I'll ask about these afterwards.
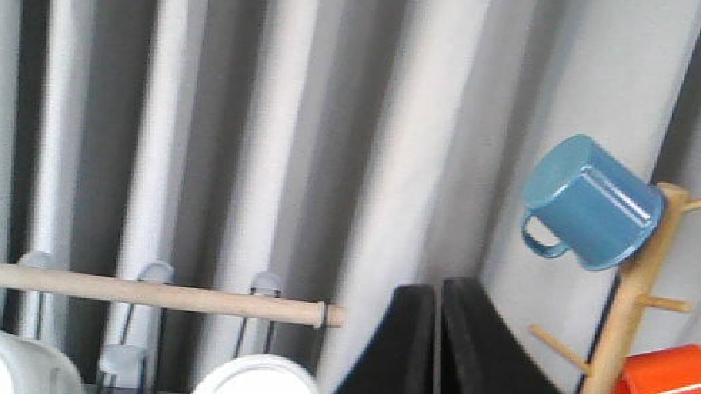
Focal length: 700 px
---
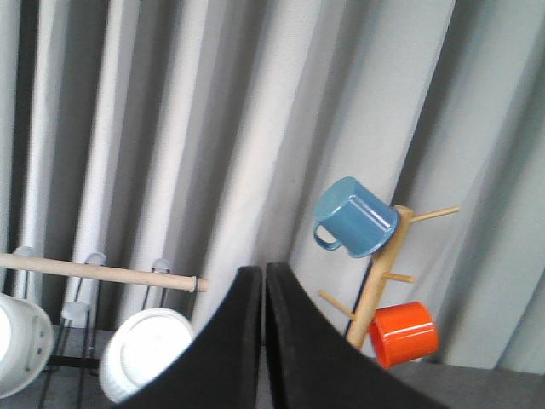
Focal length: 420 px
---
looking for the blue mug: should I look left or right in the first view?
right
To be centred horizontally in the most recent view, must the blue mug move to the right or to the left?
left
